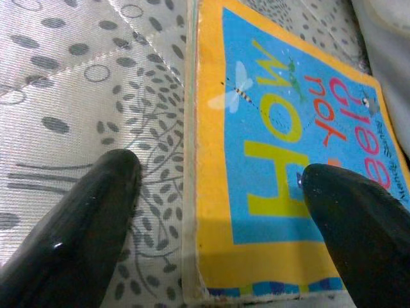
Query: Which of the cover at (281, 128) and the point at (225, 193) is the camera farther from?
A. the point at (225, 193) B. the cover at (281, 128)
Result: B
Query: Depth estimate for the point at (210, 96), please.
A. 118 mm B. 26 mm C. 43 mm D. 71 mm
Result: A
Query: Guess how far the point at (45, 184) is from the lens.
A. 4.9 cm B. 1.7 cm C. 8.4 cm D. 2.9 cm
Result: C
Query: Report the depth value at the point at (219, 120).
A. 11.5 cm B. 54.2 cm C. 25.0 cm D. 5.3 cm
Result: A
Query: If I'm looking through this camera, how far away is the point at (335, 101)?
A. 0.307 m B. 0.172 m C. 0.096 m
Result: B
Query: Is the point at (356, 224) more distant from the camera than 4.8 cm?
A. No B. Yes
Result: B
